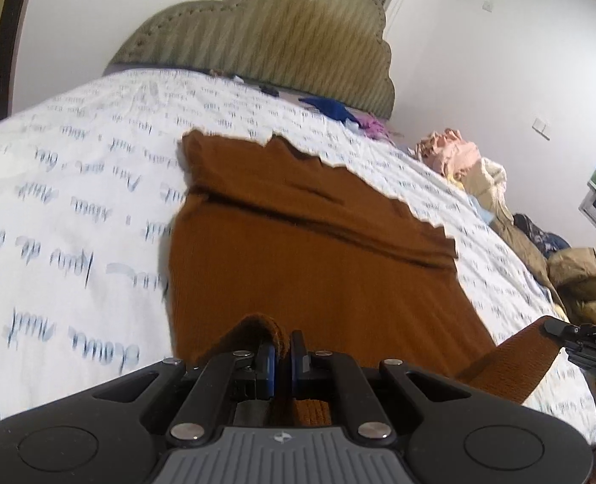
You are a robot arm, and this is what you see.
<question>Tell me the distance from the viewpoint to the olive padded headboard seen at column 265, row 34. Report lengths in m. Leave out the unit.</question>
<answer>1.244</answer>
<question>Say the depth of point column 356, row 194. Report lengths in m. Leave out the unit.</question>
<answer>0.525</answer>
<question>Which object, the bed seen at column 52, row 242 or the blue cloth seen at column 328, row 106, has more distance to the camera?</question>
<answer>blue cloth</answer>
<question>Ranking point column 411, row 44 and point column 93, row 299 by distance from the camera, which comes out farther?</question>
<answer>point column 411, row 44</answer>
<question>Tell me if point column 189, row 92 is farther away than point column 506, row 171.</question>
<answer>no</answer>
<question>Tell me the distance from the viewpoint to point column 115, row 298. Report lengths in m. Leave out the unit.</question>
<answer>0.189</answer>
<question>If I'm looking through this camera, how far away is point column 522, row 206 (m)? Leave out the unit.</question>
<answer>1.970</answer>
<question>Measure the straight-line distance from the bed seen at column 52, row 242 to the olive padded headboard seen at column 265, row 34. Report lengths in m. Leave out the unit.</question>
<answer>1.417</answer>
